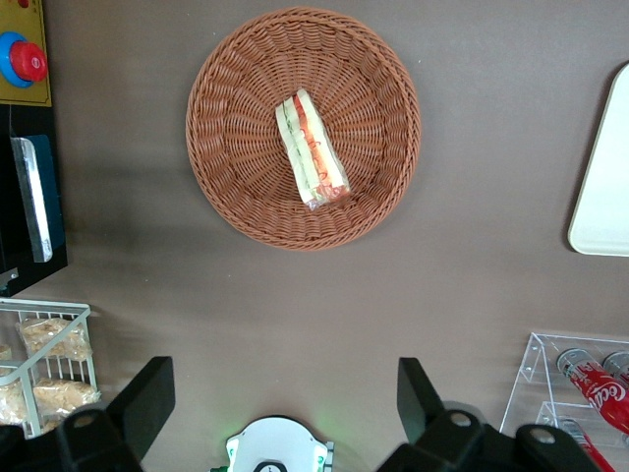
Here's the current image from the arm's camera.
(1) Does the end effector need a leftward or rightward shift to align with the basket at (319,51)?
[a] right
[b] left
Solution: [a]
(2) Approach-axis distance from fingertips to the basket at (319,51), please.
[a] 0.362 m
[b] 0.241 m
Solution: [a]
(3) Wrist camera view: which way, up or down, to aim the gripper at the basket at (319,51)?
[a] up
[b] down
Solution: [a]
